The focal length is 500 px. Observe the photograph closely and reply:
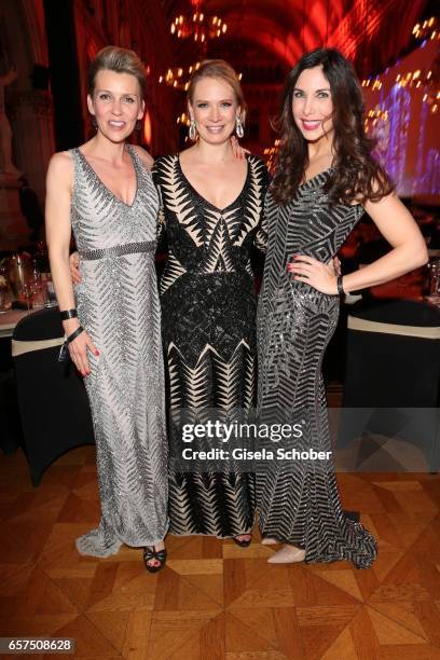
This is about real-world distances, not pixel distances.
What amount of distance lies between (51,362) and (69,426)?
0.41 metres

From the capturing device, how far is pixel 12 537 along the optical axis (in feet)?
7.95

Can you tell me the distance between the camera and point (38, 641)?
5.95ft

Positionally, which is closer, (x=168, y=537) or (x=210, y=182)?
(x=210, y=182)

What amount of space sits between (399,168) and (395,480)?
37.1 ft

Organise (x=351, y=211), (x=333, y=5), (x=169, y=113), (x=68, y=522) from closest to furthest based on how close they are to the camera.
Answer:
(x=351, y=211), (x=68, y=522), (x=333, y=5), (x=169, y=113)

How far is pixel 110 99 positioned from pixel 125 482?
1.48 metres

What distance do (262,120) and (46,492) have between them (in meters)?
25.3

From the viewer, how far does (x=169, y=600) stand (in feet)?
6.59

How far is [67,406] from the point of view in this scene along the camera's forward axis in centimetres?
278

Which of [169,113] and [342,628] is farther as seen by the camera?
[169,113]

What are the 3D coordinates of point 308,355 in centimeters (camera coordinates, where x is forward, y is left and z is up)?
(188, -33, -10)

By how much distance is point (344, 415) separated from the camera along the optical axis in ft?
10.4

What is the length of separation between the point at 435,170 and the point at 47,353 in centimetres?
1127

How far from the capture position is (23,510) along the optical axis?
2643 mm

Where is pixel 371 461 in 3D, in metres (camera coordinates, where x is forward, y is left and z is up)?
(3.06, -0.93, -0.80)

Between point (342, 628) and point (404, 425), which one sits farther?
point (404, 425)

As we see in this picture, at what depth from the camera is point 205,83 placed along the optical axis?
1.79m

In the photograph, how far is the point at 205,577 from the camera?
84.1 inches

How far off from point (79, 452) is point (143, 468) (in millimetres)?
1329

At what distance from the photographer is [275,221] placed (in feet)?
6.09

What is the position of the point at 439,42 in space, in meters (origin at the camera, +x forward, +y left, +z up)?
(8.76, -3.85, 5.04)

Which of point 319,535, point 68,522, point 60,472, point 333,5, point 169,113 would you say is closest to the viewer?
point 319,535
